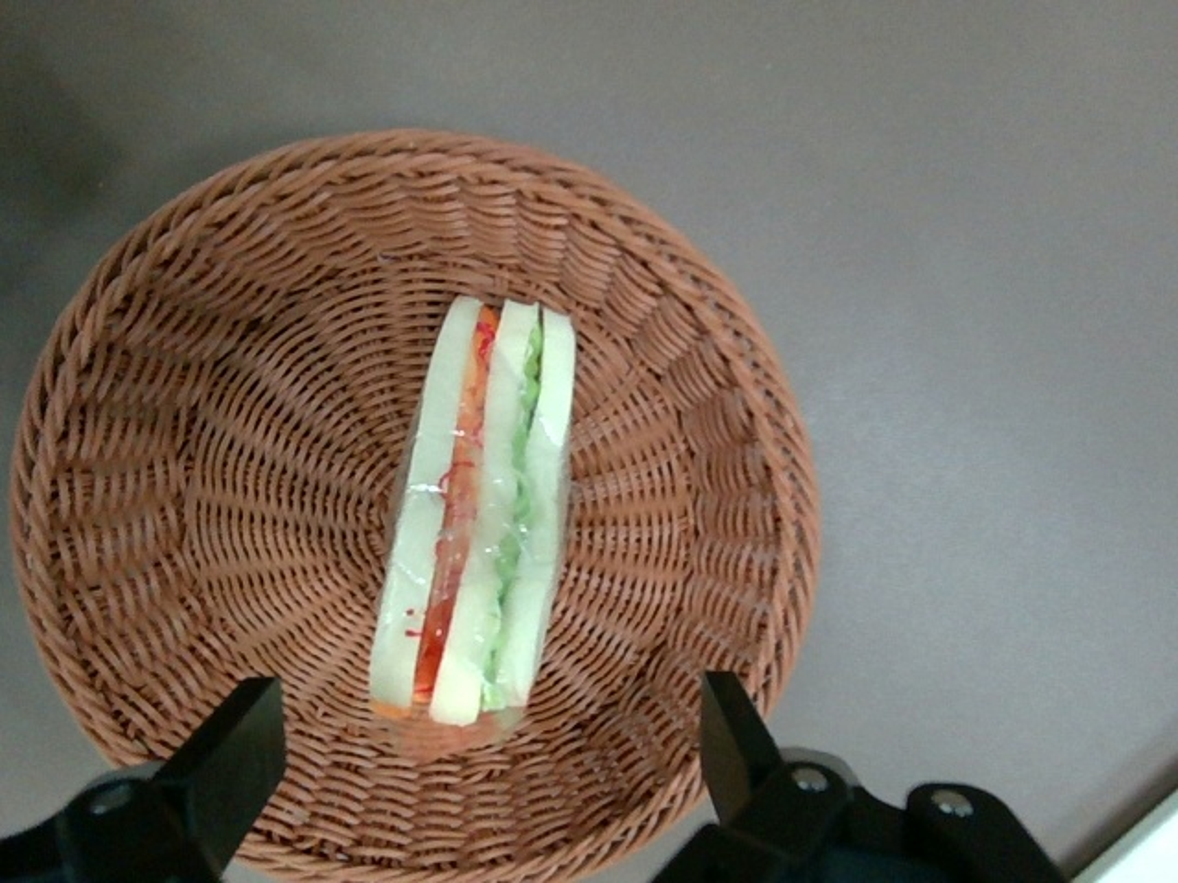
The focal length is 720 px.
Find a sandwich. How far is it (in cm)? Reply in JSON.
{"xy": [475, 523], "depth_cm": 20.9}
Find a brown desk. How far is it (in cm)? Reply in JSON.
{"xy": [956, 221], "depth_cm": 29.8}
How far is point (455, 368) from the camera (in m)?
0.238
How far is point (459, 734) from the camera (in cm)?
18.9
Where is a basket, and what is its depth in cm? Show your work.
Location: (166, 385)
Edge pixels: (11, 506), (818, 506)
Apparent size = 818 - 11 = 807 px
Real size ~ 28.7 cm
Distance from the camera = focal length * real size / apparent size = 720 * 28.7 / 807 = 25.6 cm
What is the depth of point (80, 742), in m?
0.327
